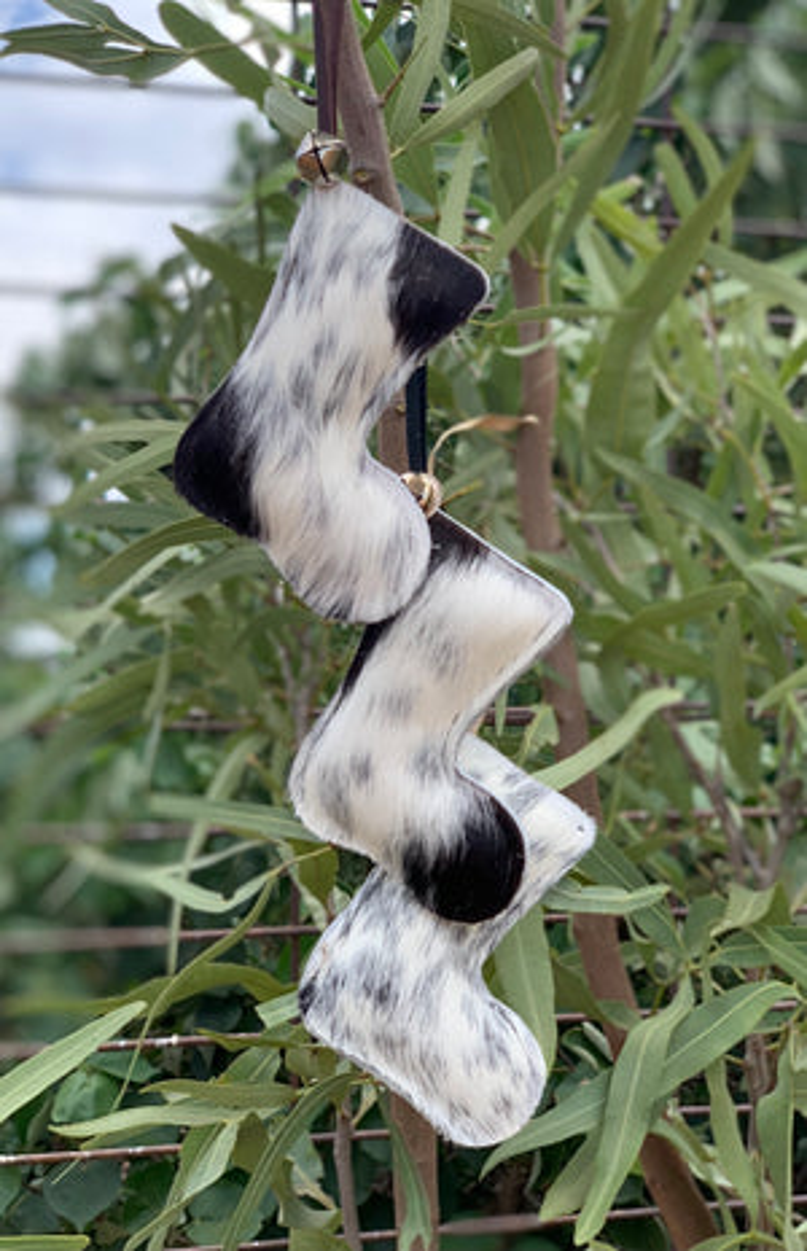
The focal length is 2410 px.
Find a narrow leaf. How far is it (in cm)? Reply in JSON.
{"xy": [630, 1109], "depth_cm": 64.6}
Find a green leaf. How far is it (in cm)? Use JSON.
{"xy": [646, 318], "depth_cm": 79.9}
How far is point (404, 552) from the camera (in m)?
0.557
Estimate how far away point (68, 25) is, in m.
0.632
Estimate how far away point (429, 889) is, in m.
0.567
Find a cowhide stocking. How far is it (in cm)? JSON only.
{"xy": [332, 407], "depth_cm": 55.7}
